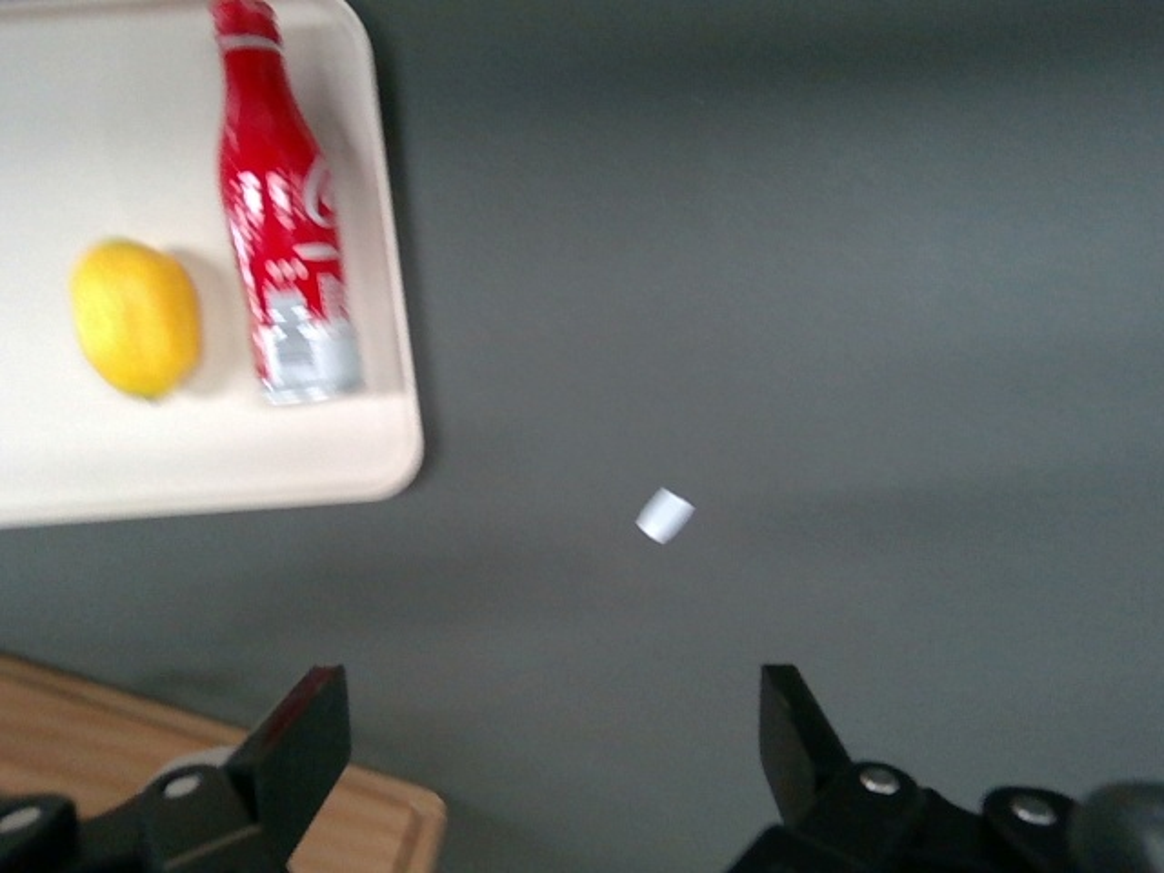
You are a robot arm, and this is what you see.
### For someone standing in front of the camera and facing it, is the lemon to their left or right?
Right

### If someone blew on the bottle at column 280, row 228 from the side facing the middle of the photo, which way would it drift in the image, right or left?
Left

